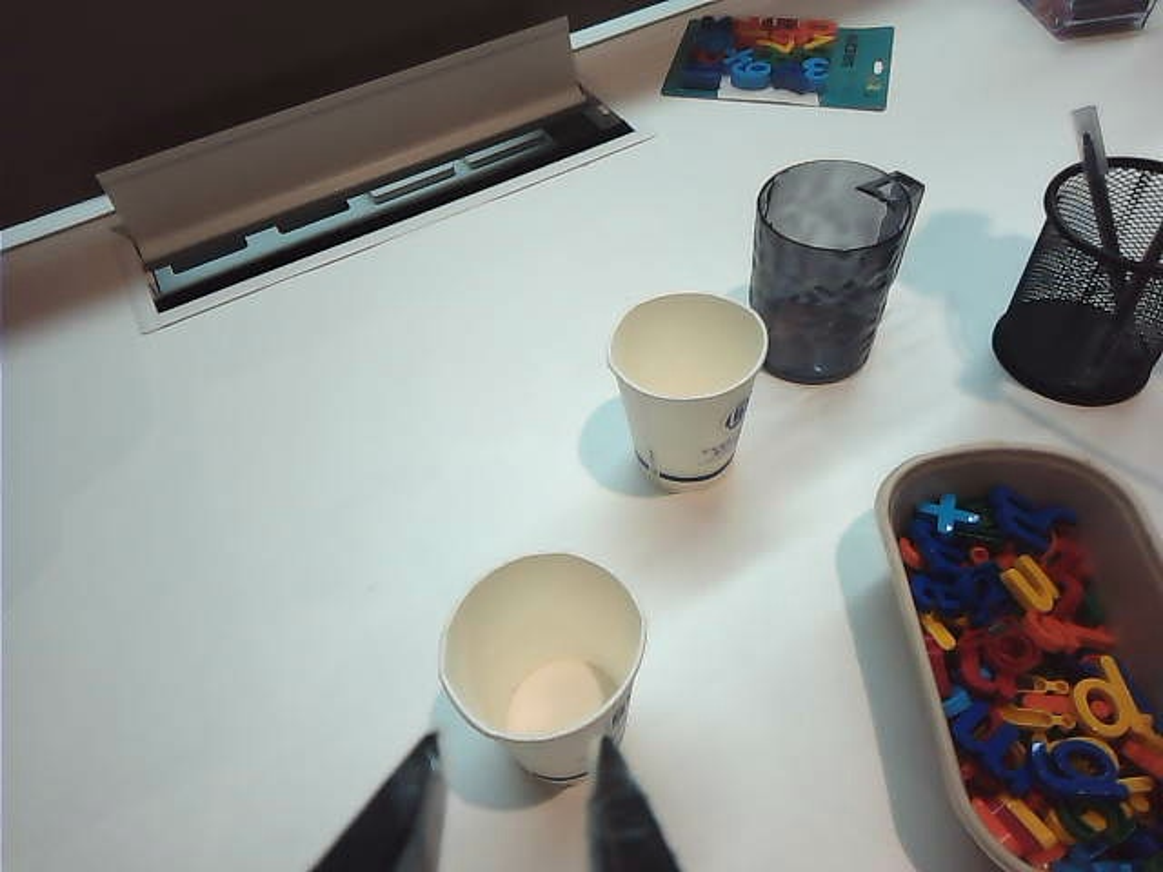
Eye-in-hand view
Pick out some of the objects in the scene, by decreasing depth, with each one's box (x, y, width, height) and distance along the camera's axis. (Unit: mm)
- colorful plastic letter: [731, 60, 41, 31]; 673 mm
- colorful plastic letter: [801, 56, 29, 35]; 669 mm
- dark transparent plastic mug: [750, 160, 173, 223]; 473 mm
- white paper cup: [609, 292, 158, 198]; 427 mm
- black mesh pen holder: [992, 158, 171, 247]; 423 mm
- colorful plastic letter: [989, 485, 87, 69]; 374 mm
- white paper cup: [440, 554, 205, 229]; 367 mm
- colorful plastic letter: [1001, 554, 58, 58]; 358 mm
- beige plastic tray: [876, 443, 287, 429]; 356 mm
- colorful plastic letter: [921, 612, 35, 38]; 347 mm
- colorful plastic letter: [999, 705, 77, 25]; 329 mm
- colorful plastic letter: [1072, 654, 82, 85]; 327 mm
- colorful plastic letter: [952, 701, 80, 95]; 315 mm
- colorful plastic letter: [1030, 738, 98, 61]; 311 mm
- colorful plastic letter: [1001, 794, 58, 56]; 307 mm
- colorful plastic letter: [970, 798, 68, 59]; 304 mm

